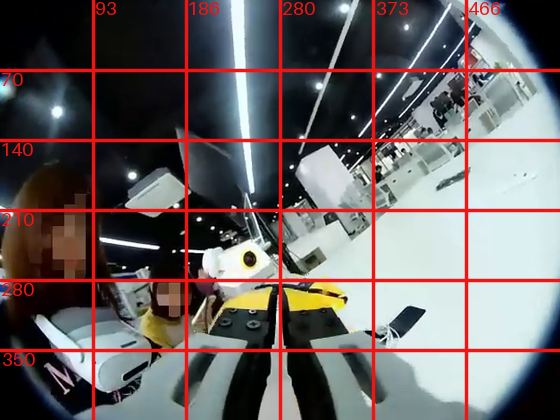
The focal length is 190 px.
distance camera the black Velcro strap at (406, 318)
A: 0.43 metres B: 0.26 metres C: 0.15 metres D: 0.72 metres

C

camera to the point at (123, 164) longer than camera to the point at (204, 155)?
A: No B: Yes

B

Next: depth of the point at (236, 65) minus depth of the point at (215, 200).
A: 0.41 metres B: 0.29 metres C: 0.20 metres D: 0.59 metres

B

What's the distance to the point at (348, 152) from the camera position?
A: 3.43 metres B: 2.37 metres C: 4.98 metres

C

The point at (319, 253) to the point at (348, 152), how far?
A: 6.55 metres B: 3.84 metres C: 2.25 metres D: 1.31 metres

B

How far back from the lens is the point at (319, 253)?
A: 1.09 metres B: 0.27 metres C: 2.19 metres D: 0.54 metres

C

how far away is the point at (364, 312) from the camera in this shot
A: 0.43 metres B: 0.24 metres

B

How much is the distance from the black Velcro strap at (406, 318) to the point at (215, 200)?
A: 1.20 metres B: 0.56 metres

A

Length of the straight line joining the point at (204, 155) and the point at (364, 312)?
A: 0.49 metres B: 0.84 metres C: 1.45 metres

B

